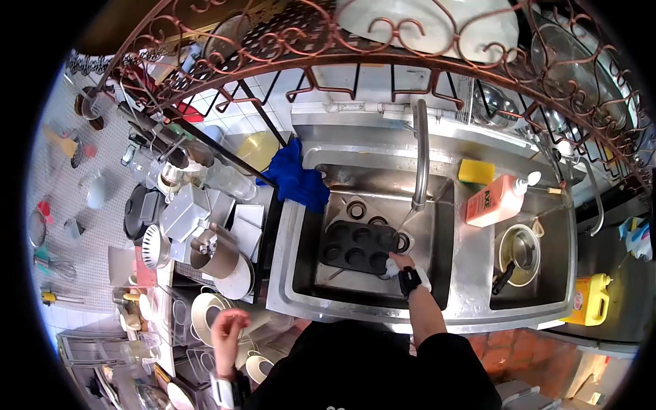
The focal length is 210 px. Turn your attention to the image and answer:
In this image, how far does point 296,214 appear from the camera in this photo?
24.52 inches

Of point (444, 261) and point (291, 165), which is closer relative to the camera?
point (291, 165)

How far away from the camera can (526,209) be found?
764mm

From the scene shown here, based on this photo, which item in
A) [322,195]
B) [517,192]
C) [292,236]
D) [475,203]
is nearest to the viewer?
[517,192]

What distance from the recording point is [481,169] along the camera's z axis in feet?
1.750

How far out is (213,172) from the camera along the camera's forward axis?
61.0 cm

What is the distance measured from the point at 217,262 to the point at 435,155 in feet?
2.337

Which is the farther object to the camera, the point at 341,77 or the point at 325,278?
the point at 325,278

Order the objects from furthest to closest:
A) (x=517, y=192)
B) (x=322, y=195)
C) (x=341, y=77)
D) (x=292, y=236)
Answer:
(x=322, y=195)
(x=292, y=236)
(x=341, y=77)
(x=517, y=192)

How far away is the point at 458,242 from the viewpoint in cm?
54.0

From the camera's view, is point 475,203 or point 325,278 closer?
point 475,203

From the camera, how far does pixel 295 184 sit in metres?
0.612

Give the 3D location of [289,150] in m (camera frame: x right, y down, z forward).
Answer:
(-0.186, -0.214, 0.649)

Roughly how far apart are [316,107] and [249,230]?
1.348ft

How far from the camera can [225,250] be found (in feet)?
1.543

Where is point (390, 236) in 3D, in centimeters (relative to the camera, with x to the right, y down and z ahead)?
(14.7, 7.0, 70.3)

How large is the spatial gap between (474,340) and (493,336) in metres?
0.138

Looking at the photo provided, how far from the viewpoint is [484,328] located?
44.7cm

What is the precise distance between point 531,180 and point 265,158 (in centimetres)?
82.9

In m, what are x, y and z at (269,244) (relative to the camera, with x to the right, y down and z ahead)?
(-0.256, 0.095, 0.660)

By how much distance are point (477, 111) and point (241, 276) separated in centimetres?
70.3

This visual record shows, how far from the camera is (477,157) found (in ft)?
1.938

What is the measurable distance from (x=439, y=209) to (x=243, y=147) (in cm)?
79.9
